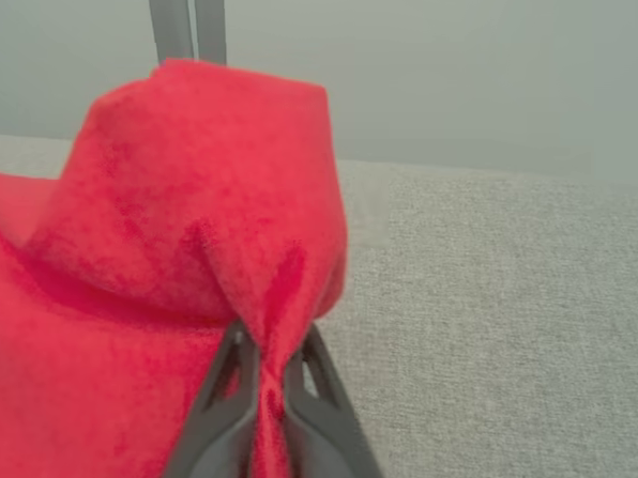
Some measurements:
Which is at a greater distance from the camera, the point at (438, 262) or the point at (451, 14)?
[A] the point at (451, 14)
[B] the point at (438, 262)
[A]
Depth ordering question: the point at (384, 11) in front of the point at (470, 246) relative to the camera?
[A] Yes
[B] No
[B]
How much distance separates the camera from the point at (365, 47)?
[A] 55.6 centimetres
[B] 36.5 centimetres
[A]
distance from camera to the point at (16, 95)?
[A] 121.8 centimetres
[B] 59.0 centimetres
[B]
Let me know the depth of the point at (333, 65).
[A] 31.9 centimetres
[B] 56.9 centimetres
[B]
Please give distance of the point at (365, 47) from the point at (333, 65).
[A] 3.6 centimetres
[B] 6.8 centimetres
[A]
